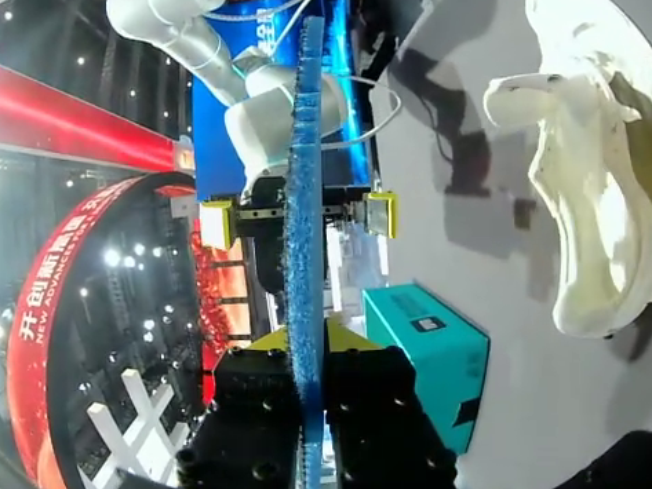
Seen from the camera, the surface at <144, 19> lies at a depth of 0.26 metres.
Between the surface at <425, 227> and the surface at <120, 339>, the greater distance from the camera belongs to the surface at <120, 339>.
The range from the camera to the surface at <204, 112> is 2.09 metres.
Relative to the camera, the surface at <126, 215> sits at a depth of 4.82 metres.
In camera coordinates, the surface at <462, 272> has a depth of 0.50 metres.
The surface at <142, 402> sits 4.23 metres from the camera.
